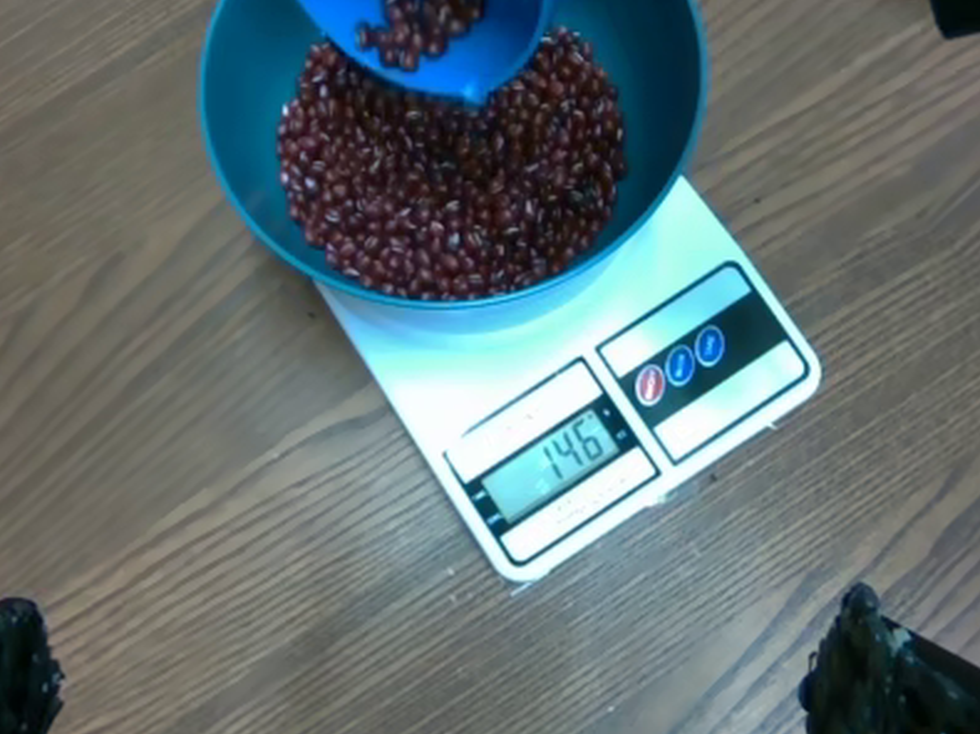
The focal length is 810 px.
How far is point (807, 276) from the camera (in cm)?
34.3
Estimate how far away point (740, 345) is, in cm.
32.0
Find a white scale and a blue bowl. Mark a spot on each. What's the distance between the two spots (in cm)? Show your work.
White scale: pixel (574, 395), depth ≈ 32.0 cm
Blue bowl: pixel (628, 8), depth ≈ 29.7 cm
Offset in the image plane ≈ 14.5 cm
Depth offset = 32.0 - 29.7 = 2.3 cm
Total distance = √(offset in the image plane² + depth offset²) = √(14.5² + 2.3²) = 14.7 cm
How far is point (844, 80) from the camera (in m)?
0.36
